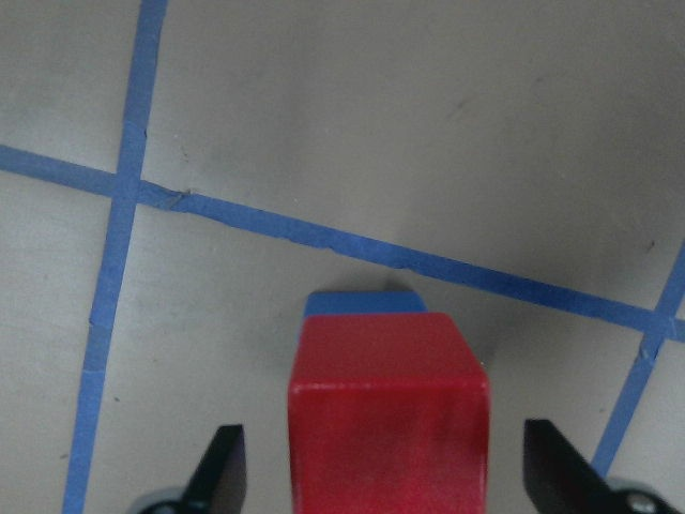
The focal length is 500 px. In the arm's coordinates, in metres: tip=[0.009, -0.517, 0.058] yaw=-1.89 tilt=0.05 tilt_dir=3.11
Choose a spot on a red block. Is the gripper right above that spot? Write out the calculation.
Red block: at (389, 413)
Where the gripper would land: (381, 436)
Error right in the picture ≈ -0.001 m
Error up in the picture ≈ 0.025 m
Picture right, in the arm's axes = (cos(yaw), sin(yaw)) = (cos(-1.89), sin(-1.89)) = (-0.314, -0.949)
Picture up, in the arm's axes = (-sin(yaw), cos(yaw)) = (0.949, -0.314)
Move = error right × picture right + error up × picture up = -0.001 × (-0.314, -0.949) + 0.025 × (0.949, -0.314) = (0.024, -0.007) m
Target = tip + move = (0.009, -0.517) + (0.024, -0.007) = (0.033, -0.524) m
Distance to move = √(0.024² + (-0.007)²) = 0.025 m
Lined up (within 0.02 m)? 0.025 ≥ 0.02, so no
